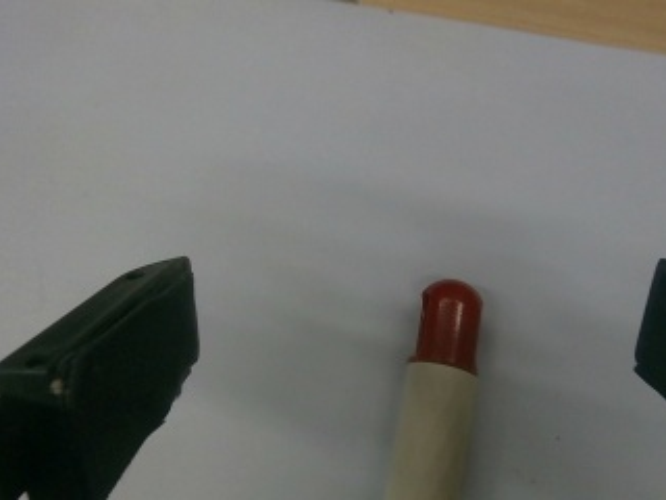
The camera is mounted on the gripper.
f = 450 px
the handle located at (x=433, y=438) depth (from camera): 13.9 cm
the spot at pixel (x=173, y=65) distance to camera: 23.7 cm
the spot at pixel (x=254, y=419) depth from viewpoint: 15.9 cm
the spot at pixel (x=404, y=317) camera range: 17.0 cm
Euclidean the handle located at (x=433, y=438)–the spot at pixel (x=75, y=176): 18.8 cm
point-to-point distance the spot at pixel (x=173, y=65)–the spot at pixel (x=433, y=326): 18.7 cm
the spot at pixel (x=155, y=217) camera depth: 19.9 cm
